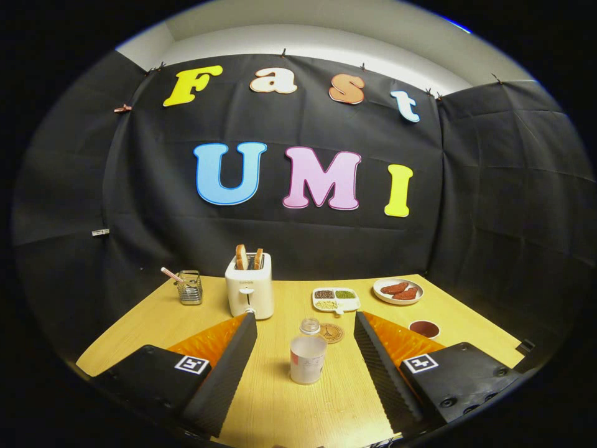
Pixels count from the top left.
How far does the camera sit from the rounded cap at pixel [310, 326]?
~25.5 cm
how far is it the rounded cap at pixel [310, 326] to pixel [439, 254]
~112.6 cm
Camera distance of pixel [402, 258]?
~99.6 cm
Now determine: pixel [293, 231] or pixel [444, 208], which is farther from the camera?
Pixel [444, 208]
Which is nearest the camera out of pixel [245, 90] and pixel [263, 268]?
Pixel [263, 268]
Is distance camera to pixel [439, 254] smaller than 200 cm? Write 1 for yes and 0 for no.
1
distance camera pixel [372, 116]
~86.8 cm
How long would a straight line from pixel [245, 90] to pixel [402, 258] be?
~128.0 cm
